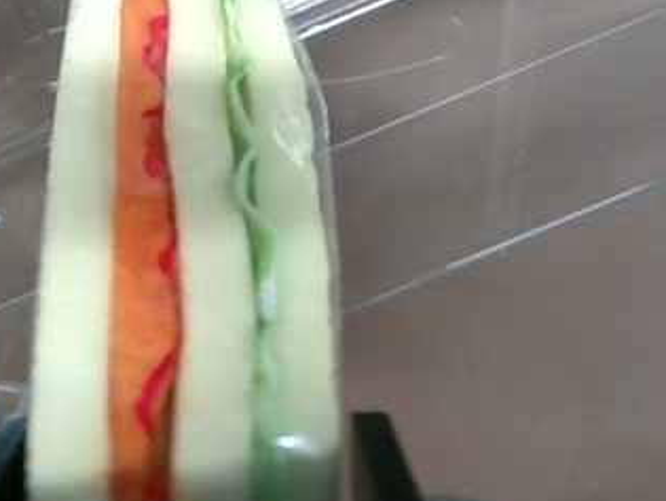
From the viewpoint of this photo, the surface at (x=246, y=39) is 15.9 centimeters away.
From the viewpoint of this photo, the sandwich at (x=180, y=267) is 13.9 centimeters away.
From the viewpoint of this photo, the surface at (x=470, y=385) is 40.4 centimeters away.
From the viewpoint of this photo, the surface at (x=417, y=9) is 34.1 centimeters away.
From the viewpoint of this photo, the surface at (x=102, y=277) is 13.6 centimeters away.
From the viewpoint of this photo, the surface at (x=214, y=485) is 13.3 centimeters away.
